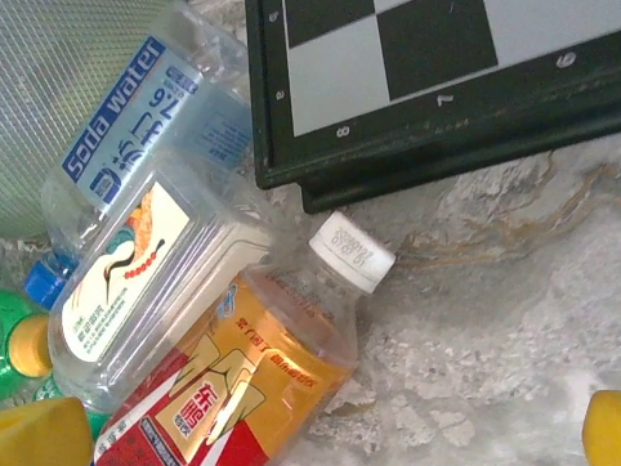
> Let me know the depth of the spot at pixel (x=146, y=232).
Roughly 199 millimeters
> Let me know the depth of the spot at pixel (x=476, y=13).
Roughly 174 millimeters
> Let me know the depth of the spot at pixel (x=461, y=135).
Roughly 169 millimeters
